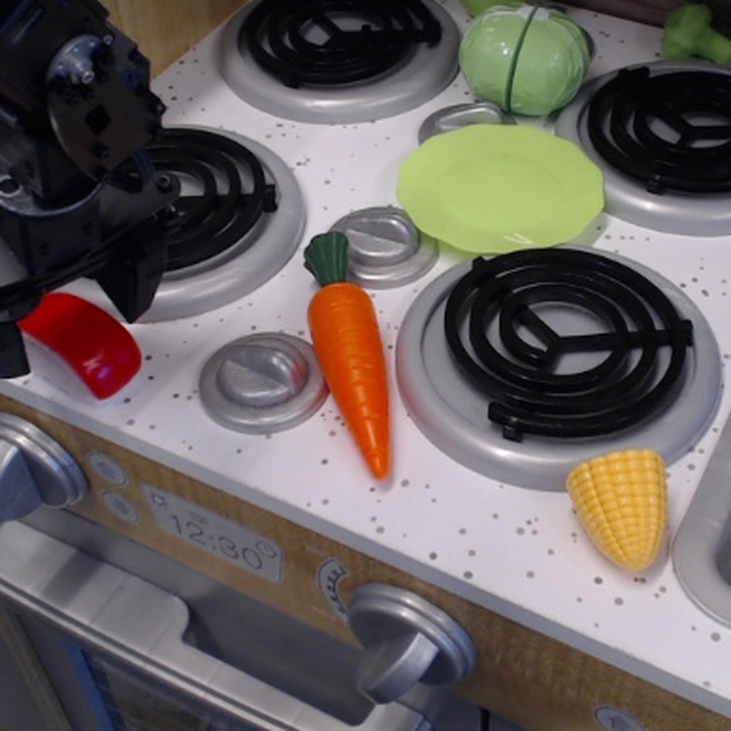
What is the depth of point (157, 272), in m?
0.443
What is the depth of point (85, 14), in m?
0.300
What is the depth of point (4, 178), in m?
0.358
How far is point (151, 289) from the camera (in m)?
0.452
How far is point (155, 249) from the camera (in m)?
0.428
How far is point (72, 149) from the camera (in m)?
0.330
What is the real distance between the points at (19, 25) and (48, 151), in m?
0.061
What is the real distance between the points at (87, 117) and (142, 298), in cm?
12.4
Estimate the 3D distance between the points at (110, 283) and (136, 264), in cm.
4.6
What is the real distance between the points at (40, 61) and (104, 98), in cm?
3.2
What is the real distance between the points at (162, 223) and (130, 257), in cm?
1.9
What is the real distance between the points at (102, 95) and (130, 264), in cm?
11.6
